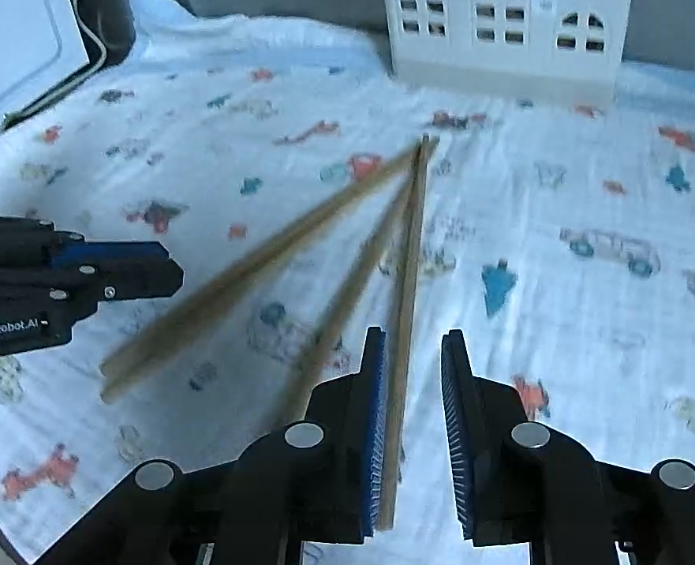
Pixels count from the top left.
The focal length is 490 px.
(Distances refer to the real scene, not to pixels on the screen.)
Query: Please compute the straight-line distance between the spot at pixel column 573, row 355 and the spot at pixel column 483, row 443. Roughly is fine.
Result: 13 cm
Query: Would you say the spot at pixel column 622, row 158 or the spot at pixel column 483, row 443 is farther from the camera?
Result: the spot at pixel column 622, row 158
Query: If you stretched a string from the spot at pixel column 622, row 158 straight to the spot at pixel column 290, row 488, how long would it be? Roughly is fine.
Result: 30 cm
Query: I want the one farther from the camera, the spot at pixel column 277, row 554 or the spot at pixel column 573, row 355.
Result: the spot at pixel column 573, row 355
Query: Is the spot at pixel column 290, row 488 or the spot at pixel column 328, row 225 the nearer one?
Result: the spot at pixel column 290, row 488
Query: Camera-to-spot at pixel column 384, row 61 range? Roughly is fine.
Result: 41 cm
Query: If you stretched a string from the spot at pixel column 328, row 225 straight to the spot at pixel column 277, row 554, how long would it be? Roughly is fine.
Result: 22 cm
